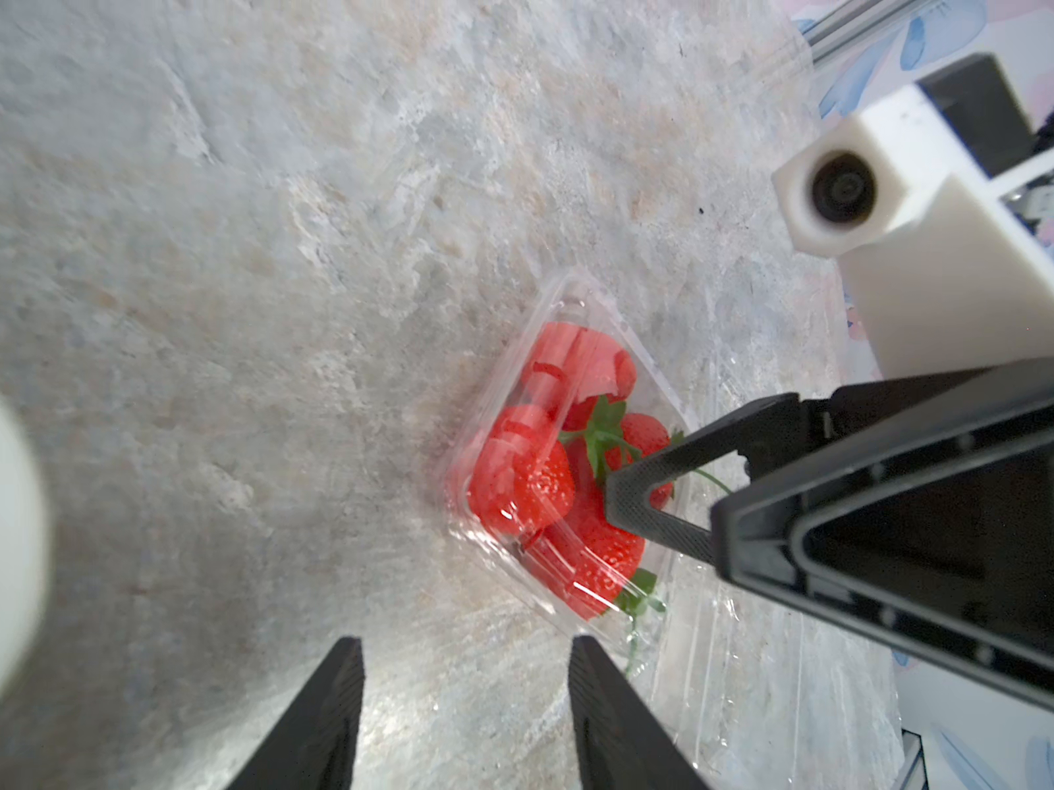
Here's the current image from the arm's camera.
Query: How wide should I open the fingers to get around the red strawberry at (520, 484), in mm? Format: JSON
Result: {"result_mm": 33}
